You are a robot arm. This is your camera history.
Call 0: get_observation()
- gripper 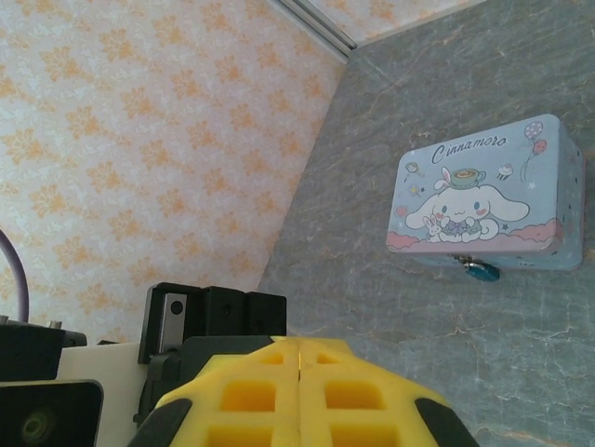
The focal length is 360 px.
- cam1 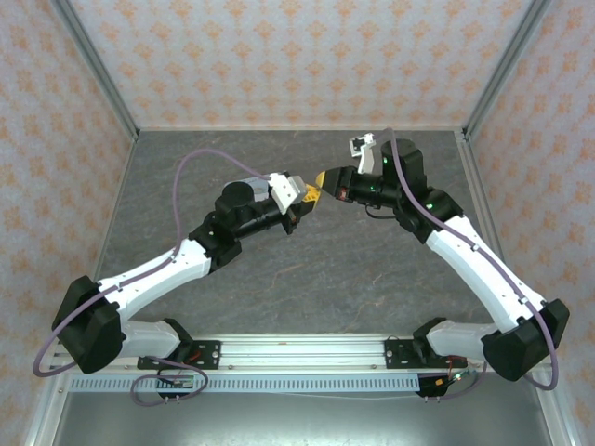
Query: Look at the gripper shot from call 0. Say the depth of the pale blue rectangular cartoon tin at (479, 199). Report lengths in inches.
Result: 14 inches
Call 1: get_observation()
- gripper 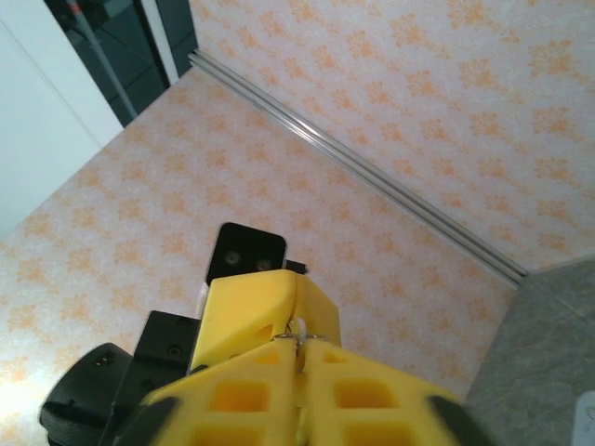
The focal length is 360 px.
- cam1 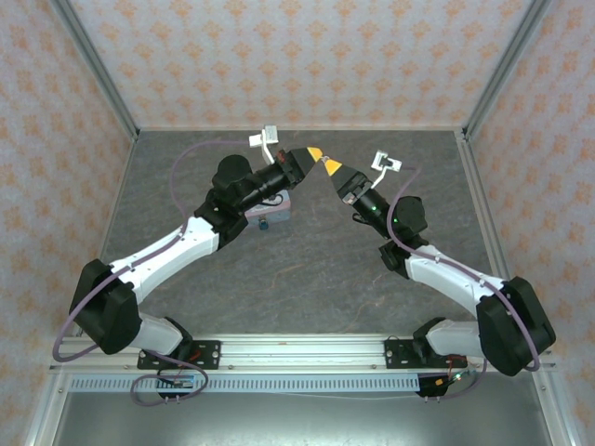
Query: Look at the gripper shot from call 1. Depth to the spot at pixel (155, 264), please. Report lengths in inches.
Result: 30 inches
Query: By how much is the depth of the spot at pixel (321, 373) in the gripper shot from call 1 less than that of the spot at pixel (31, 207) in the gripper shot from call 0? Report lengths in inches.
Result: 20 inches
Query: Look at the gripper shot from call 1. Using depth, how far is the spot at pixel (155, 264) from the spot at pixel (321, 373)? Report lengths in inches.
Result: 29 inches
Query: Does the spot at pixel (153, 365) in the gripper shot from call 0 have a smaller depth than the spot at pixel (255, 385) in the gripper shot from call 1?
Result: nope
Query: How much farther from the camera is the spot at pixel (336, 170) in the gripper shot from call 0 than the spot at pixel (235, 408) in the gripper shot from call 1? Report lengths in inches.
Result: 24 inches
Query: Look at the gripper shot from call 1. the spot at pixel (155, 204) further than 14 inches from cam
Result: yep
